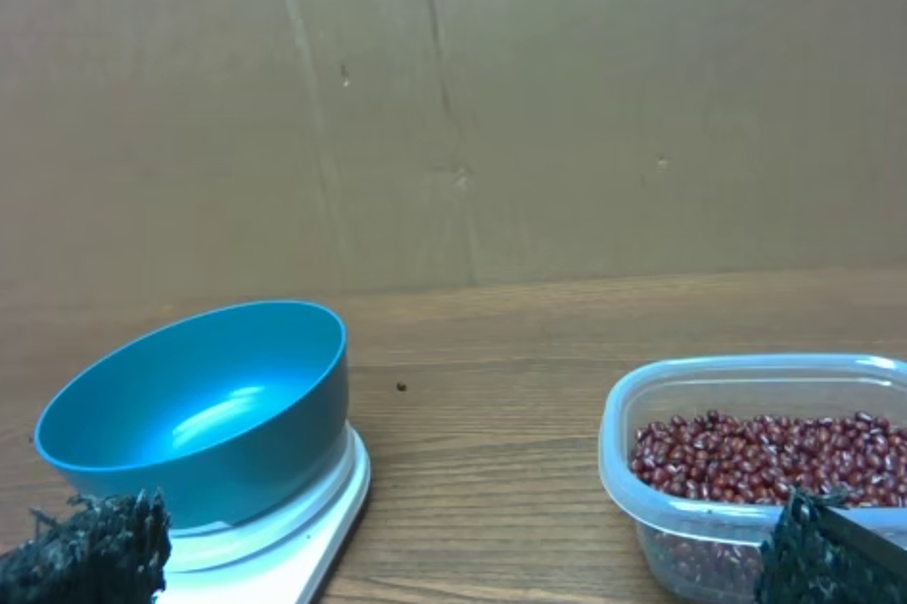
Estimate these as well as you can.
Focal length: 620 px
If the scale at (246, 570) were nudged away from the picture's centre line, which way would it travel, right or left?
Answer:
Left.
Which half of a non-mirrored copy of this photo contains the bowl at (200, 417), right or left?
Answer:
Left.
If the robot shifts sideways to the camera's right, does it go toward or away from the bowl at (200, 417)?
Answer:
Away from.
